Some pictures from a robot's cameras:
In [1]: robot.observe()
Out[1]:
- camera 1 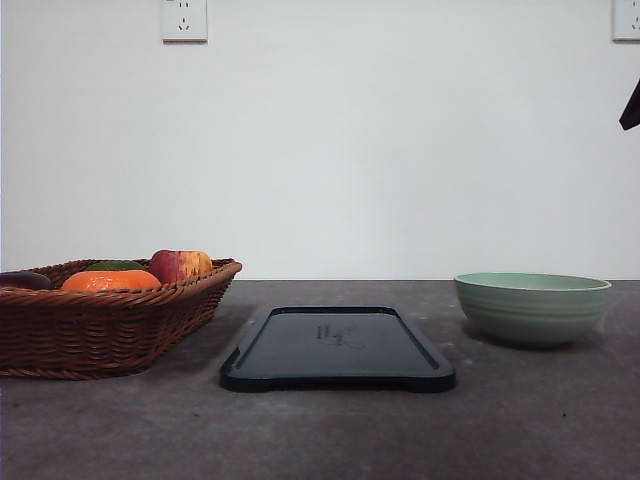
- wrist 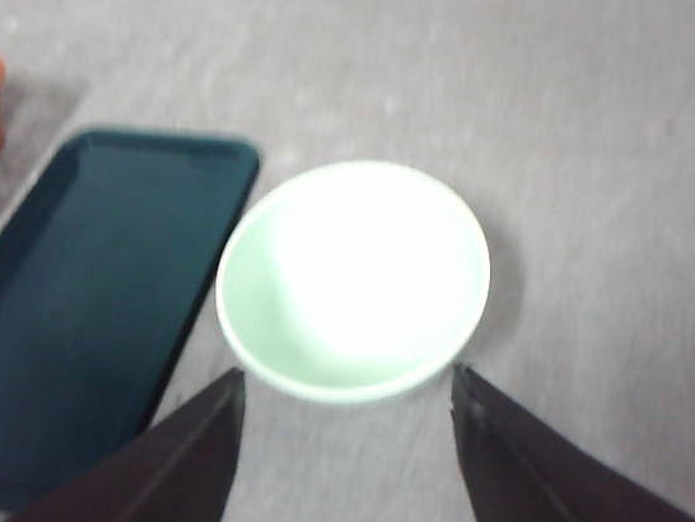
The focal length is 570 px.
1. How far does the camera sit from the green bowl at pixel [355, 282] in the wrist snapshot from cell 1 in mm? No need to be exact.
Around 348 mm.
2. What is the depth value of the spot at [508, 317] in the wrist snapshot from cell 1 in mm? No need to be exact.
It's about 321 mm away.
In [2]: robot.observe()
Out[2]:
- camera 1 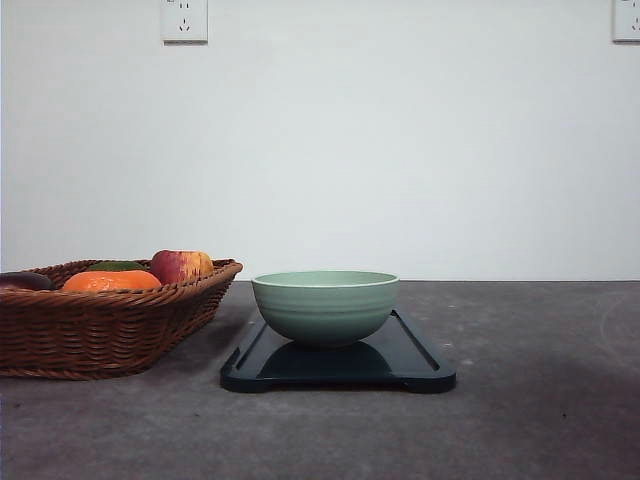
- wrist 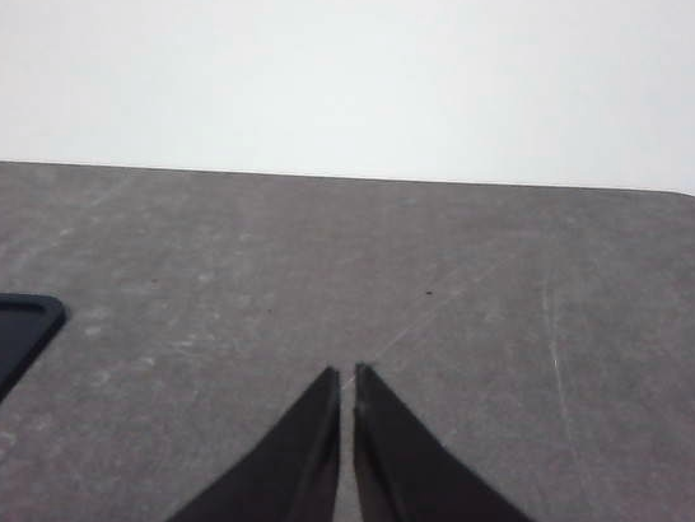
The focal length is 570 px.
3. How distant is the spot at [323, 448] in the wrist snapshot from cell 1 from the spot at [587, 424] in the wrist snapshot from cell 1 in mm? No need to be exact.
The distance is about 130 mm.
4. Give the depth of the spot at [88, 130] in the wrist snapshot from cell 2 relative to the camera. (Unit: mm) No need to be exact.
Roughly 715 mm from the viewpoint.
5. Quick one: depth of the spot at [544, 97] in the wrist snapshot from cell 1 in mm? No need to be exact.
The depth is 411 mm.
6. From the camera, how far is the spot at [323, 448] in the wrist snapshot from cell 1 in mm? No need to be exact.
I'd estimate 296 mm.
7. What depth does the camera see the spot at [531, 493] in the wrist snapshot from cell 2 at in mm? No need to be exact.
Roughly 298 mm from the viewpoint.
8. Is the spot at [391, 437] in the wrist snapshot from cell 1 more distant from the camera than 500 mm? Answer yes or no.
no
